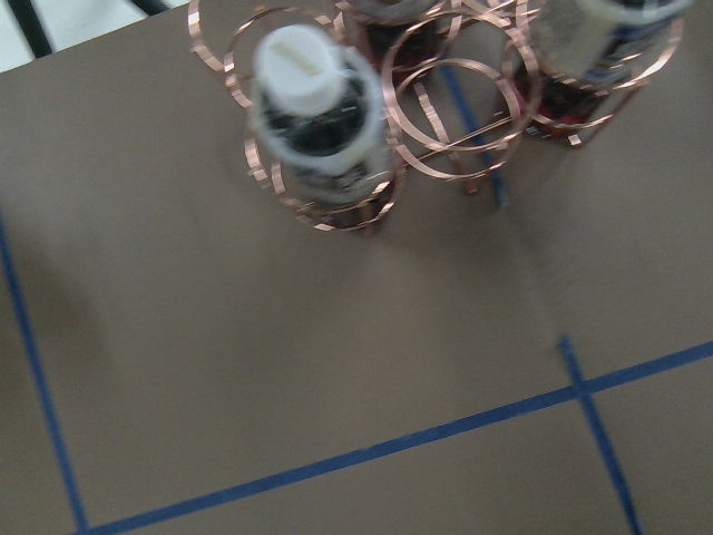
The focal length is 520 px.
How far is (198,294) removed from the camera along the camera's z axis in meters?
0.417

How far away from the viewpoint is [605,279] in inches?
14.83

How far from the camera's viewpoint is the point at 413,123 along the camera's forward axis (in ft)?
1.302

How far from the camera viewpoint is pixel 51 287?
1.422ft

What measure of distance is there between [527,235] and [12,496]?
47.3 cm

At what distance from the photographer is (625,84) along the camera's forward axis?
1.077ft

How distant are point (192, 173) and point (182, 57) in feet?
0.316

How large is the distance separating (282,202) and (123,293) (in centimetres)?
15.2

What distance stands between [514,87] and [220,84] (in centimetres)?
22.9

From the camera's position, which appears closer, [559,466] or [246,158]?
[559,466]

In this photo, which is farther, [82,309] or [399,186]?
[82,309]

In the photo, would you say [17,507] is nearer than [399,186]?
No

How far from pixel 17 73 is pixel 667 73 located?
525 millimetres

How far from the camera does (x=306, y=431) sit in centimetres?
40.3

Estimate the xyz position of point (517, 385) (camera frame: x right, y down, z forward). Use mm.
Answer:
(118, 85, 383)

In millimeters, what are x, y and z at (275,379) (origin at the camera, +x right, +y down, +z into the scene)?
(-64, 86, 407)

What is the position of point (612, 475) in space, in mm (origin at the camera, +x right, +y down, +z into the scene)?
(184, 148, 373)

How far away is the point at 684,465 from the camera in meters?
0.366

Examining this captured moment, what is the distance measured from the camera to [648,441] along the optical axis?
1.213 feet

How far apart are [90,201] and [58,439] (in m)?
0.200

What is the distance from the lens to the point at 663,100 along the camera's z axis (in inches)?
14.74
